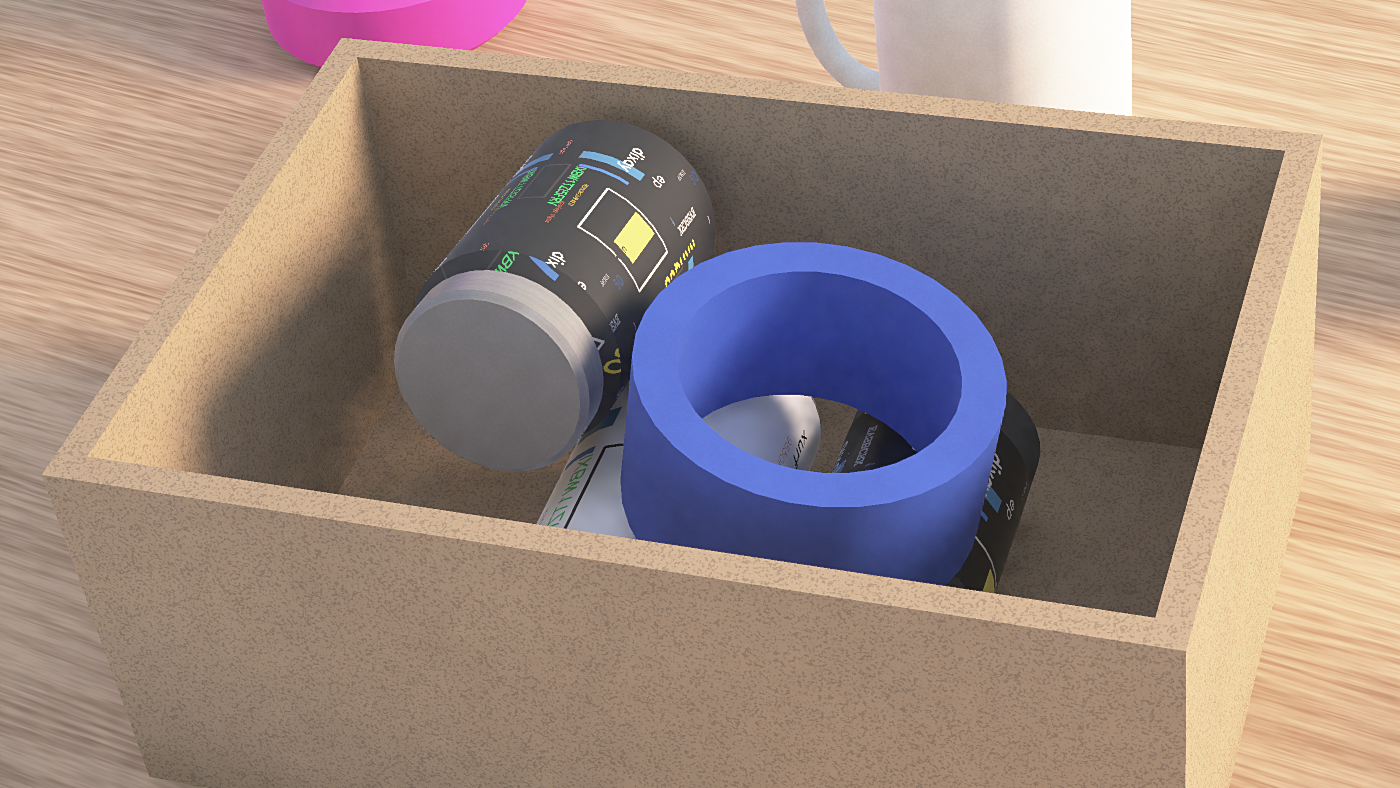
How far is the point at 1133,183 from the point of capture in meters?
0.823

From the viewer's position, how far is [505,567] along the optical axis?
721 millimetres

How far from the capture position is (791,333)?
808 mm

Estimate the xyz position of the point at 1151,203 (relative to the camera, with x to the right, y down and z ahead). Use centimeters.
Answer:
(12.9, -5.4, 82.6)

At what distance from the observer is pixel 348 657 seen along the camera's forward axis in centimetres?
76.6

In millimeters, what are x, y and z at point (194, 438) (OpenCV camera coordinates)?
(-142, 13, 814)

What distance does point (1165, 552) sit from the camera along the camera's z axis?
852mm

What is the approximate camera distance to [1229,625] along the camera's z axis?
0.740 meters

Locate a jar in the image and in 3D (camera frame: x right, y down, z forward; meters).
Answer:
(551,295), at (-0.040, -0.027, 0.778)

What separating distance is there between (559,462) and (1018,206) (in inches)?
6.74

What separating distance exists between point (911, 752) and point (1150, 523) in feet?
0.563

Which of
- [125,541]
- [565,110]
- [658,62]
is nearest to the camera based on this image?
[125,541]

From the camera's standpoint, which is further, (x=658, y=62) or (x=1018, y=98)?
(x=658, y=62)

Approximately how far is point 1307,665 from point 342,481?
0.305m

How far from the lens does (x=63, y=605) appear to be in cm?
89.1

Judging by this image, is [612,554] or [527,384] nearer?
[612,554]

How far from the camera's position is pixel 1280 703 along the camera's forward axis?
0.807 m

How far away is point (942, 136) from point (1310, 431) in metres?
0.150
